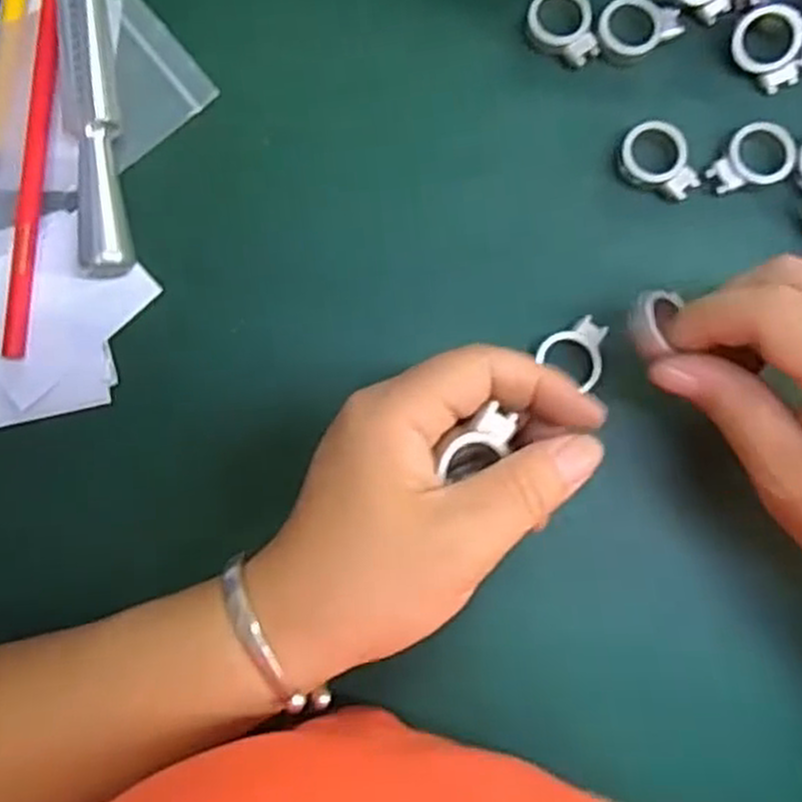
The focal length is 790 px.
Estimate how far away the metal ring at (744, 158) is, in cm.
32.0
